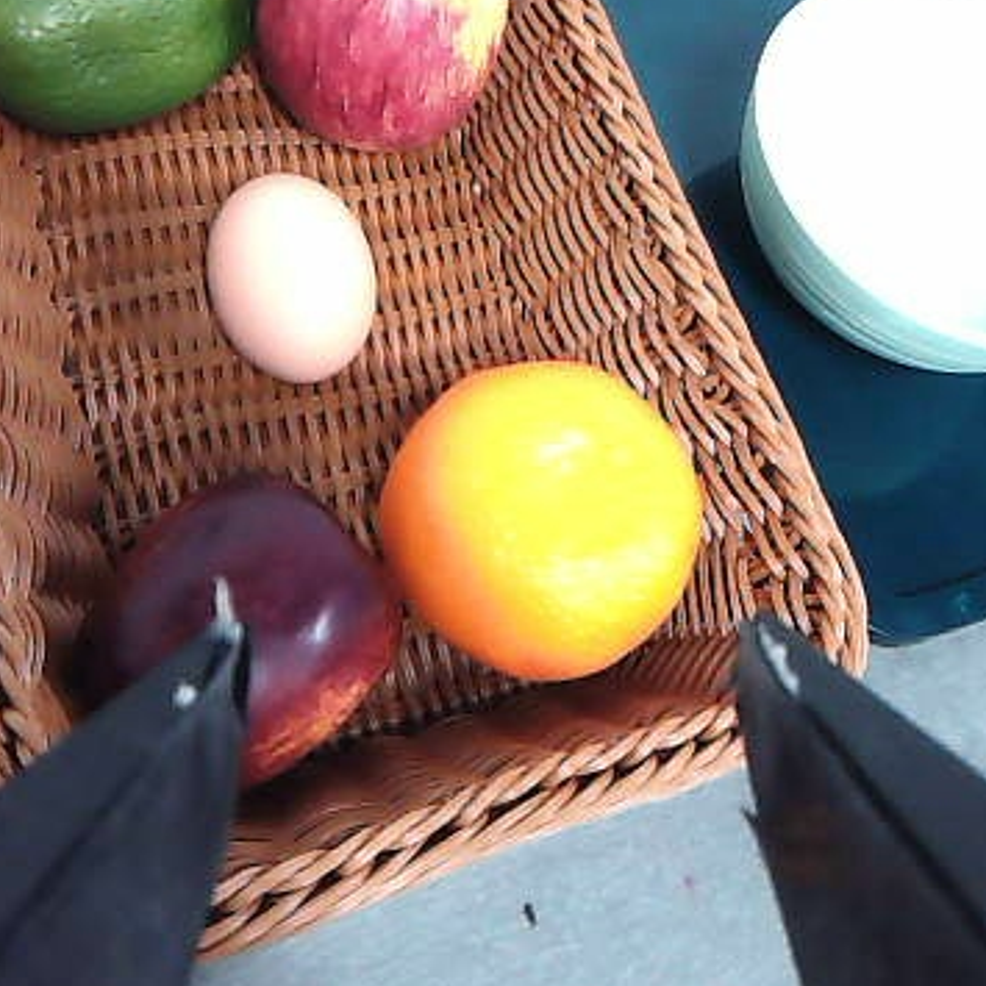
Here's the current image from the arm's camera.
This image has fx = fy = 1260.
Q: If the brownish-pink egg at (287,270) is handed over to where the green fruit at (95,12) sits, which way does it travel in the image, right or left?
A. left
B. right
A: A. left
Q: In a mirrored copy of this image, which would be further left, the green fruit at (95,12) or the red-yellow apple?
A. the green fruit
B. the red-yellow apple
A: B. the red-yellow apple
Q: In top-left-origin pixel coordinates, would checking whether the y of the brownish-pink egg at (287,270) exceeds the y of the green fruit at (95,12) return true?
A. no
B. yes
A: B. yes
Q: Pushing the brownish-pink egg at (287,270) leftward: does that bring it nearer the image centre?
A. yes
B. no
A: B. no
